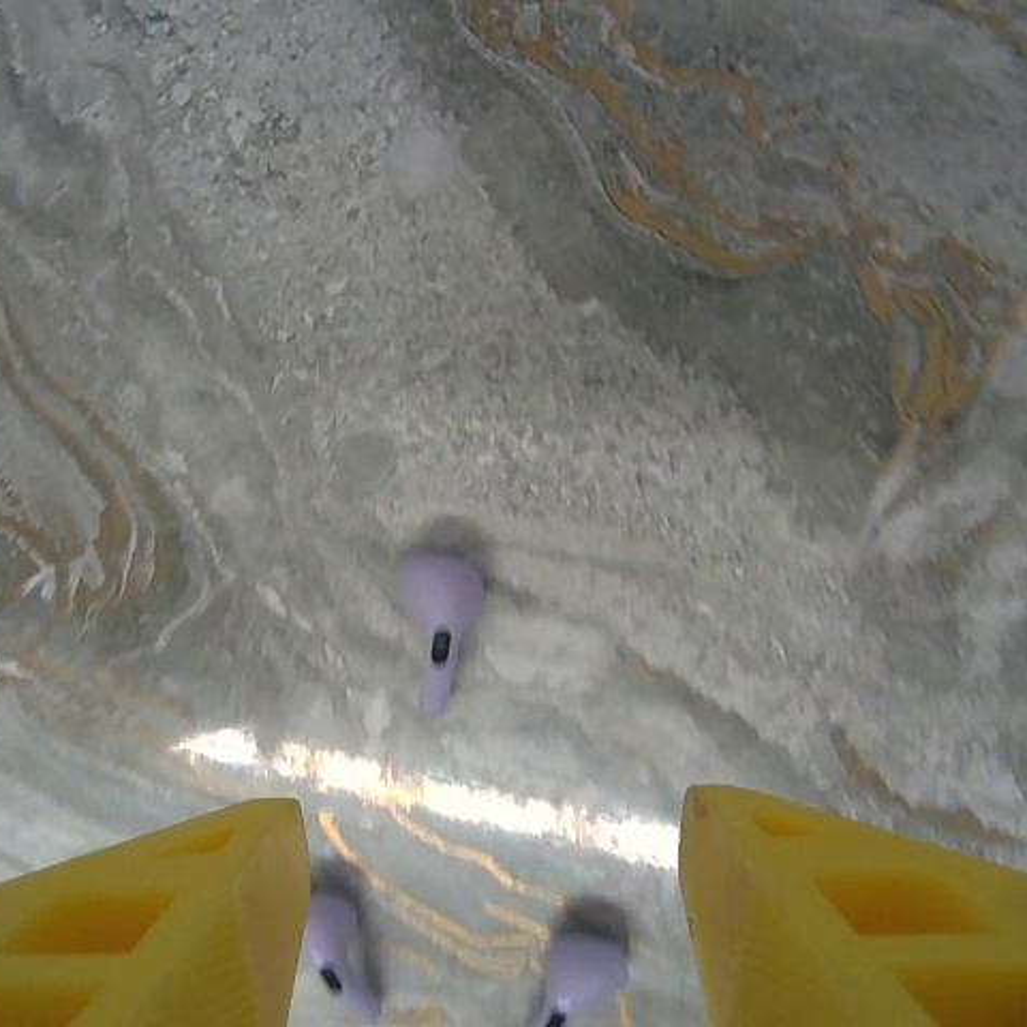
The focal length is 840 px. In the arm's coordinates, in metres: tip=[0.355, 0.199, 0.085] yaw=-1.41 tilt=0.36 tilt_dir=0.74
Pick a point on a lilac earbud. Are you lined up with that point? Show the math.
Lilac earbud: at (441, 587)
Going straight down, the gripper lands at: (563, 649)
Offset right in the image: about -0.022 m
Offset up in the image: about 0.013 m
Image right, in the arm's axes = (cos(yaw), sin(yaw)) = (cos(-1.41), sin(-1.41)) = (0.160, -0.987)
Image up, in the arm's axes = (-sin(yaw), cos(yaw)) = (0.987, 0.160)
Move = offset right * image right + offset up * image up = -0.022 * (0.160, -0.987) + 0.013 * (0.987, 0.160) = (0.009, 0.024) m
Target = tip + move = (0.355, 0.199) + (0.009, 0.024) = (0.364, 0.223) m
Length of the move = sqrt(0.009^2 + 0.024^2) = 0.026 m
Lined up (within 0.02 m)? 0.026 >= 0.02, so no
